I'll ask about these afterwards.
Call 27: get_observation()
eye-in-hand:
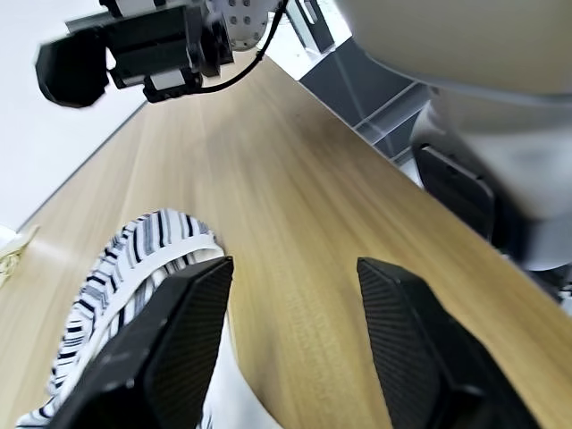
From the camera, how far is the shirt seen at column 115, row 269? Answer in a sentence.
The depth at the shirt seen at column 115, row 269 is 19.3 centimeters.
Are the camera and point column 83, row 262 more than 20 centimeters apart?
Yep.
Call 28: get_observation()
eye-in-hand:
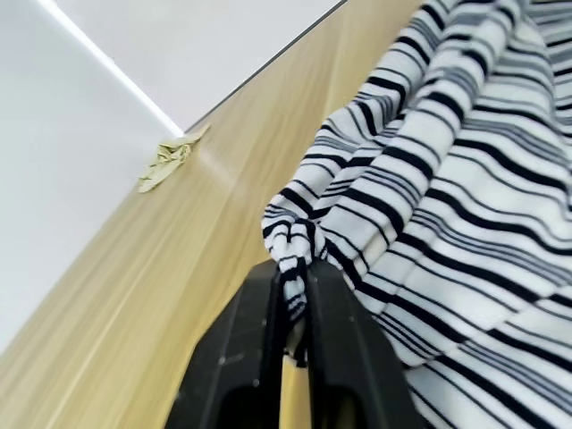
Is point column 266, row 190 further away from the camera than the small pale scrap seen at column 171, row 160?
Nope.
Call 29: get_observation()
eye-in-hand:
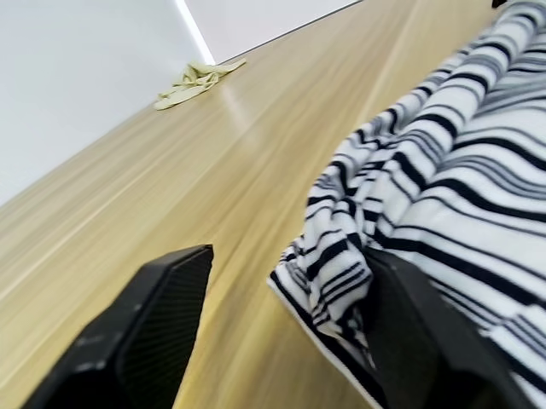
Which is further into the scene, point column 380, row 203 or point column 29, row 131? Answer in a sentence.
Between point column 380, row 203 and point column 29, row 131, the greater distance from the camera belongs to point column 29, row 131.
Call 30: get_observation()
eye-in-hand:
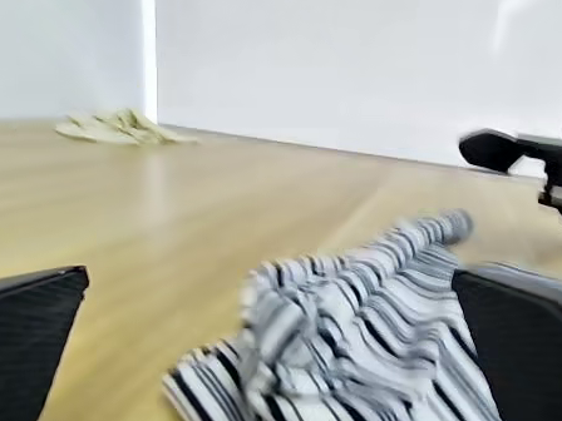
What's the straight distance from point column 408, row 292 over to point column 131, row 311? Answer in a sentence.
Measured point to point, point column 408, row 292 and point column 131, row 311 are 15.1 centimeters apart.
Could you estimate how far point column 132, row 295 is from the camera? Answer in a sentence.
Seen from the camera, point column 132, row 295 lies at a depth of 19.1 centimeters.
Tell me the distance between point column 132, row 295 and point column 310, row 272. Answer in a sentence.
As the crow flies, point column 132, row 295 to point column 310, row 272 is 9.6 centimeters.
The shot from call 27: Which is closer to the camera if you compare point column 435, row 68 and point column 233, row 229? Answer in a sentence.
Of point column 435, row 68 and point column 233, row 229, the one in front from the camera's view is point column 435, row 68.
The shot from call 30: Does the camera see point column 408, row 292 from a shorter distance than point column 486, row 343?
Nope.
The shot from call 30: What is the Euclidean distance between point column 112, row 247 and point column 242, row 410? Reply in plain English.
Straight-line distance, point column 112, row 247 to point column 242, row 410: 15.3 centimeters.
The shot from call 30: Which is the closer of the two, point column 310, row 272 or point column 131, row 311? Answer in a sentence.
Between point column 310, row 272 and point column 131, row 311, the one closer to the camera is point column 131, row 311.
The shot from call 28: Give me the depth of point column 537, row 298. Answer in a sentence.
The depth at point column 537, row 298 is 8.7 centimeters.
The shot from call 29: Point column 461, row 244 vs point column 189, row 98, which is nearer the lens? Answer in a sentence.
Between point column 461, row 244 and point column 189, row 98, the one that comes first in depth is point column 461, row 244.
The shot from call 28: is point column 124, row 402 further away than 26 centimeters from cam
Nope.
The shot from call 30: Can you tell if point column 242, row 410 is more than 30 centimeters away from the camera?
Nope.
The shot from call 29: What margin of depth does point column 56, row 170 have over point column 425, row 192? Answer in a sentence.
The extra depth of point column 56, row 170 over point column 425, row 192 is 39.2 centimeters.
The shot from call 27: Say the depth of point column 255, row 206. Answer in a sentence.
In camera coordinates, point column 255, row 206 has a depth of 21.1 centimeters.
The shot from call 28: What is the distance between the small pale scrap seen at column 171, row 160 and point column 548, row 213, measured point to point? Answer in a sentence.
The distance separating the small pale scrap seen at column 171, row 160 and point column 548, row 213 is roughly 64.6 centimeters.
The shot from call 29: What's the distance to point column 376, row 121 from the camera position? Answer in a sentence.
Point column 376, row 121 lies at roughly 13.2 centimeters from the camera.
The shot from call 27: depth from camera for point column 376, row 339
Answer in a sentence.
Point column 376, row 339 sits 8.6 centimeters from the camera.
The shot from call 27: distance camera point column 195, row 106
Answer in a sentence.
In camera coordinates, point column 195, row 106 has a depth of 43.9 centimeters.
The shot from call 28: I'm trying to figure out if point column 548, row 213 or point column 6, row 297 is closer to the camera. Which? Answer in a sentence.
For point column 548, row 213 versus point column 6, row 297, closer to the camera is point column 548, row 213.
